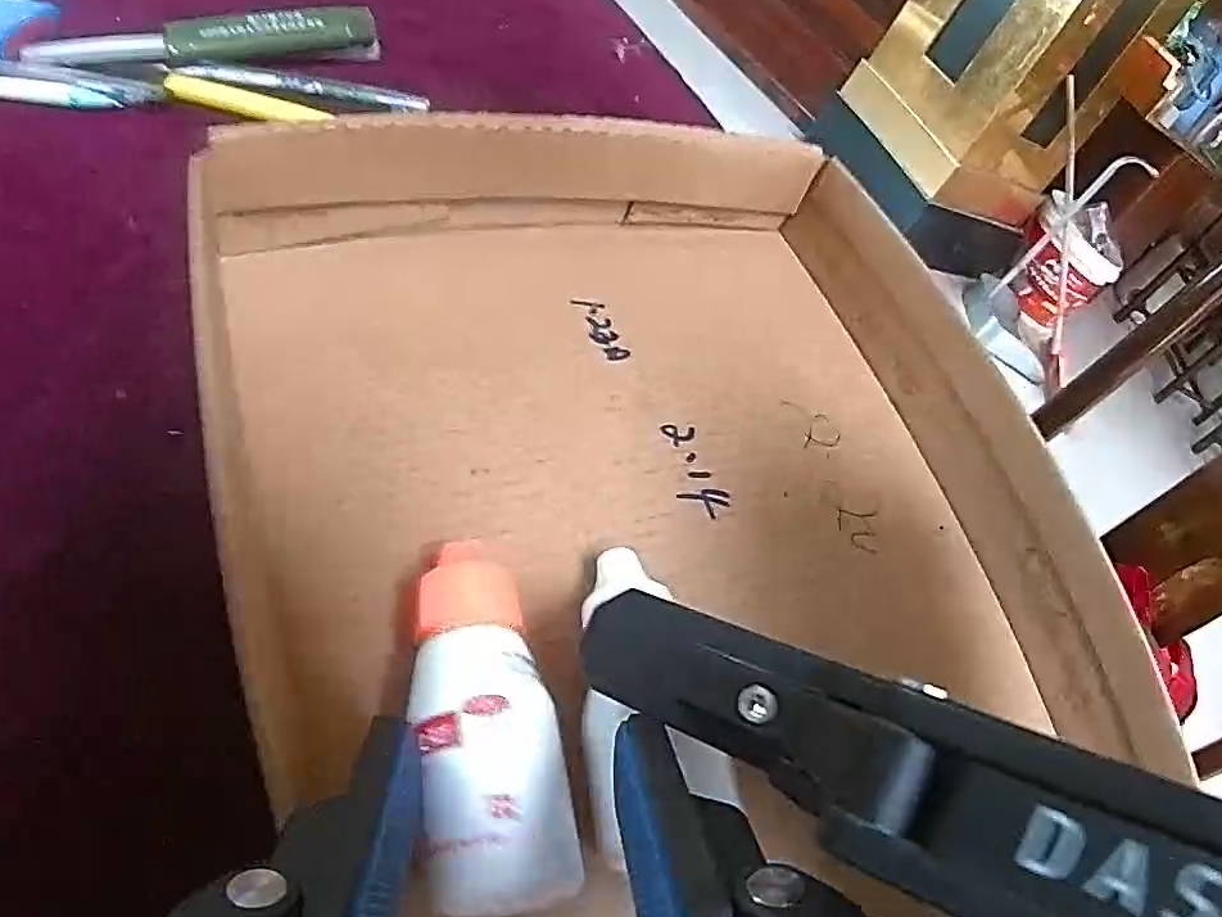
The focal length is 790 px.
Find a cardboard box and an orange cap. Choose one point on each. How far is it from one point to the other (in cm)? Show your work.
Cardboard box: at (492, 328), depth ≈ 20.6 cm
Orange cap: at (464, 588), depth ≈ 13.9 cm
Gap in the image plane ≈ 6.4 cm
Depth gap = 20.6 - 13.9 = 6.7 cm
Total distance = sqrt(gap in the image plane^2 + depth gap^2) = sqrt(6.4^2 + 6.7^2) = 9.3 cm
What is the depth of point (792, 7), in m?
2.204
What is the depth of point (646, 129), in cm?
21.3
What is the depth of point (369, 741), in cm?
11.0
